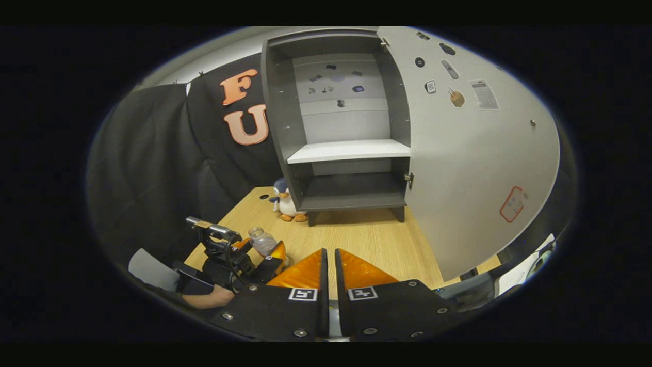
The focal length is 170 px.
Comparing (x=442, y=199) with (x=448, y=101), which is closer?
(x=448, y=101)

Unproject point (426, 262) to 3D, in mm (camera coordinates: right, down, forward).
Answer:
(334, 296, 411)

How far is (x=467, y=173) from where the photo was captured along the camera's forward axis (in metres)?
0.21

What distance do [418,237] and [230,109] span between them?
4.228 ft

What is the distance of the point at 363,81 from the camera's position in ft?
2.16

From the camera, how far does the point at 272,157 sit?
3.381 ft

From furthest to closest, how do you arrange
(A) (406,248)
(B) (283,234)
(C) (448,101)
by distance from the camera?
(B) (283,234) → (A) (406,248) → (C) (448,101)

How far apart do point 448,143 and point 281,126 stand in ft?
1.55

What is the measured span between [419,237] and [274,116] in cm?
69.2

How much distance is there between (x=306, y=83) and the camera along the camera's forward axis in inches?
26.28

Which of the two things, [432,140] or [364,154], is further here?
[364,154]

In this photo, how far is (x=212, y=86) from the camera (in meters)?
0.73

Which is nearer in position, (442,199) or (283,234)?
(442,199)

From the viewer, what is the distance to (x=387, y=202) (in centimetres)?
60.5

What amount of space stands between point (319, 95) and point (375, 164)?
507 millimetres

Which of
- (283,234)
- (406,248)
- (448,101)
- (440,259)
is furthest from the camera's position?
(283,234)

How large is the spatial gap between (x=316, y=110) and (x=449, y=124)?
0.66m

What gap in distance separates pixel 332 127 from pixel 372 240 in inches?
24.96

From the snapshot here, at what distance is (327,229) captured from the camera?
671mm

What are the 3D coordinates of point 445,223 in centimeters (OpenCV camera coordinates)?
(27.4, 10.1, 29.2)

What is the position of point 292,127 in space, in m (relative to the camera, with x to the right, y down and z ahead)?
(-0.132, -0.251, 0.601)

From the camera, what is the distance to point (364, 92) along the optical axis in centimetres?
69.1

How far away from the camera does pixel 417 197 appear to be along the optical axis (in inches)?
17.91
